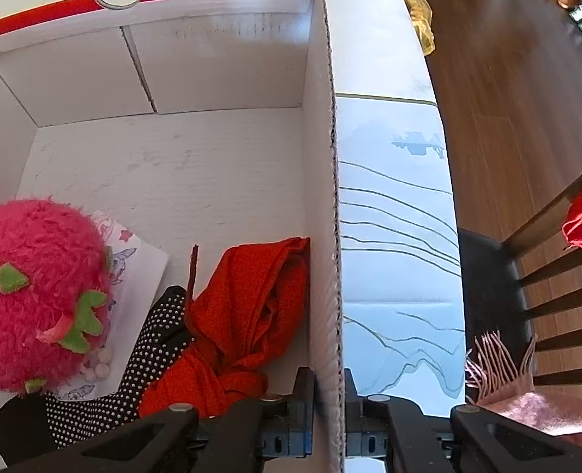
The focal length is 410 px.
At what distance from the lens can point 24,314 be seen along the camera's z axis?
0.131m

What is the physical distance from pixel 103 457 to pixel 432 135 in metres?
0.240

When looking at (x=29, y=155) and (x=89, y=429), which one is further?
(x=29, y=155)

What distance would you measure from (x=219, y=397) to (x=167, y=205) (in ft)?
0.371

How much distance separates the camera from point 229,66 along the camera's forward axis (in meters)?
0.217

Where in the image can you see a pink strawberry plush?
(27,293)

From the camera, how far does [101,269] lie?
0.545 ft

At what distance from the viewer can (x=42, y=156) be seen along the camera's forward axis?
0.230 meters

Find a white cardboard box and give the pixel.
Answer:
[333,222]

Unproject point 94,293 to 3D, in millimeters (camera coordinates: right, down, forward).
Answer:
(-85, 21, 157)

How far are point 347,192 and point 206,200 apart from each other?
0.256 ft

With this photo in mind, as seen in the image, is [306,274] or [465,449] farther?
[306,274]

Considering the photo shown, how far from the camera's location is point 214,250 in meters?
0.212

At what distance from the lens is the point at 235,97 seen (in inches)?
9.41

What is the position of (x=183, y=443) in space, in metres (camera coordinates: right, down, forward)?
(-0.023, 0.042, 0.073)

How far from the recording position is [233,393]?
158mm

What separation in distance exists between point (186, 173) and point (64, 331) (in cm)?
11.9

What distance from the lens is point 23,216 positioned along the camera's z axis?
0.476 feet

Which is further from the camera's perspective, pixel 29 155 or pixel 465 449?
pixel 29 155

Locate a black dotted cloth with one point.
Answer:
(120, 381)
